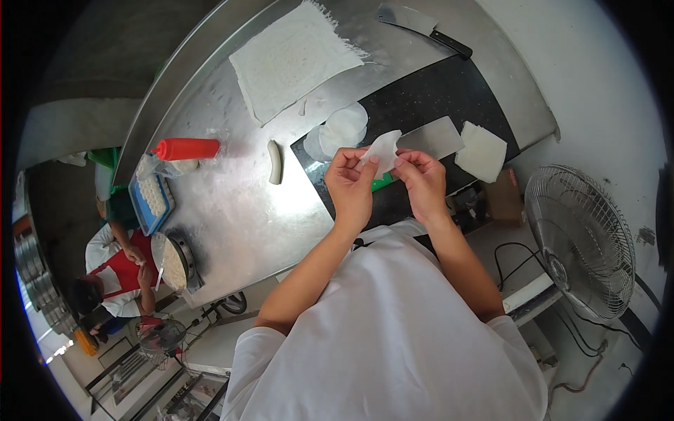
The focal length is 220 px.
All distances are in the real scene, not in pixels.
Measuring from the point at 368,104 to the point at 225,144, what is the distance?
456 mm

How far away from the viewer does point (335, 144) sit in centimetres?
51.1

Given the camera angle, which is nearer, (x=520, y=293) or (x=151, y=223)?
(x=520, y=293)

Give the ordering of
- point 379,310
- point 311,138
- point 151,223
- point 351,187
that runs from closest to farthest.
point 379,310 < point 351,187 < point 311,138 < point 151,223

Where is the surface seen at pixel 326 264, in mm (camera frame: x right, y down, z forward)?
(-27, 78, 337)

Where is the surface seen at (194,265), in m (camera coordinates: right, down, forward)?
(-0.655, 0.218, 0.763)

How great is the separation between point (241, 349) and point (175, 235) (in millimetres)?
768

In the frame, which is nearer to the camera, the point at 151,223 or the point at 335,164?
the point at 335,164

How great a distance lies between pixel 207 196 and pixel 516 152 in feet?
3.220

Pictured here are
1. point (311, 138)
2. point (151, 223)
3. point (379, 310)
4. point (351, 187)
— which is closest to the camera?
point (379, 310)

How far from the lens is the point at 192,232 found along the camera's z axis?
714 millimetres

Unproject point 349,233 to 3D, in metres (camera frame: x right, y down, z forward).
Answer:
(0.008, 0.026, 0.323)

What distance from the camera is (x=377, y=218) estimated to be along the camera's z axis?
530 mm

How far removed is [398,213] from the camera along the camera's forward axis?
53.2cm

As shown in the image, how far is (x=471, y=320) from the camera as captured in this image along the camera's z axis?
0.661 ft

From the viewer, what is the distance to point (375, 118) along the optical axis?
47.7 cm

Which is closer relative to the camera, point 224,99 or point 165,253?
point 224,99

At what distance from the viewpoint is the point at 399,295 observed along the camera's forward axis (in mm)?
256

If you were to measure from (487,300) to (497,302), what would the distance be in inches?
1.23

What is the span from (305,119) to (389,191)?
294mm

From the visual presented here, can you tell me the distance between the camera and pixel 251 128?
22.20 inches

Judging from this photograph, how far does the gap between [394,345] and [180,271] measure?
2.969 ft

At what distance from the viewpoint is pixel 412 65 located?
436 mm
